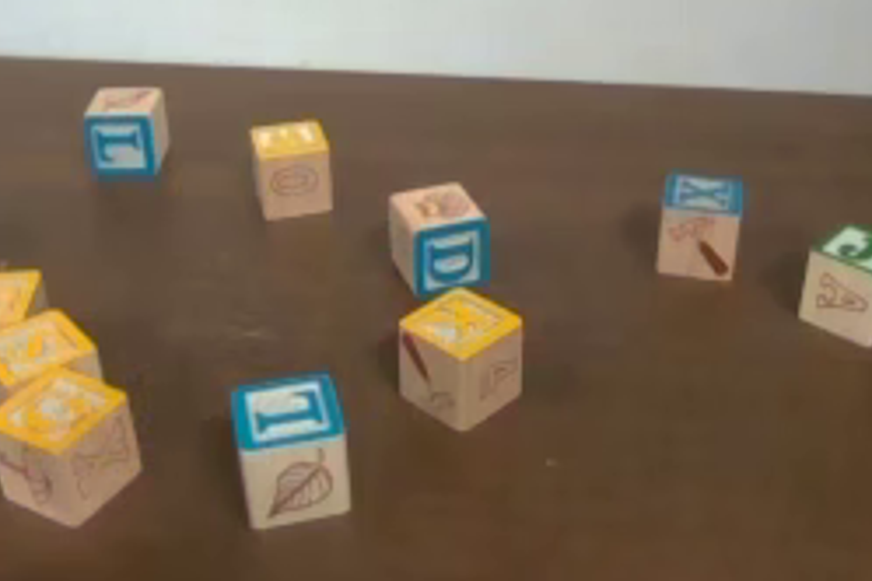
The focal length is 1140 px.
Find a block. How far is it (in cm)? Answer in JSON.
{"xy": [464, 330], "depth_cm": 36.9}
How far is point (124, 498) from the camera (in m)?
0.343
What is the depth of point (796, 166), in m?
0.536
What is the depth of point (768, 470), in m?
0.355
